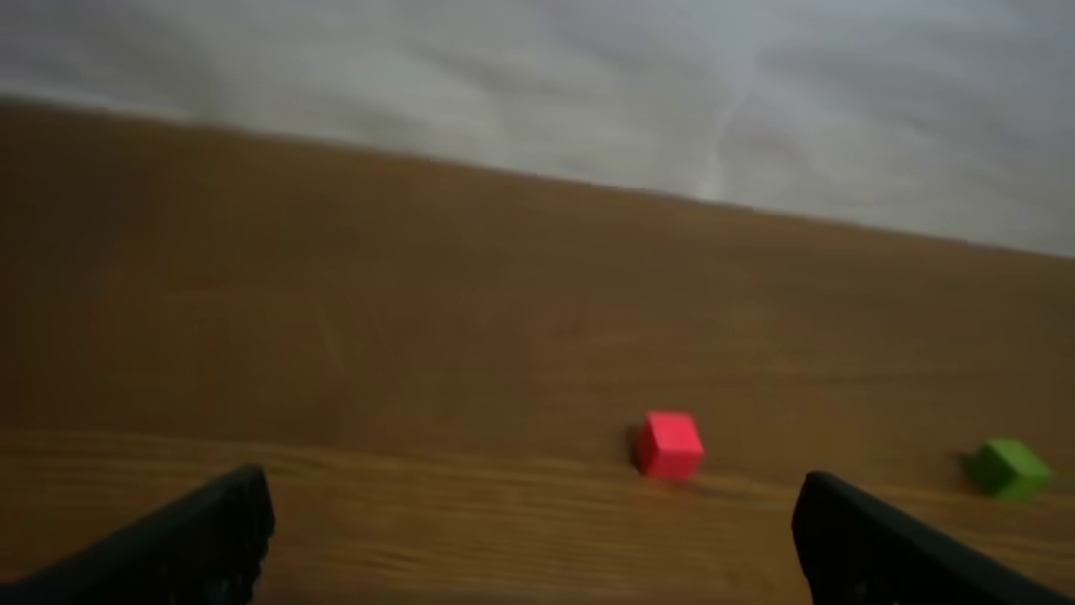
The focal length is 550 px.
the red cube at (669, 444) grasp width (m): 0.034
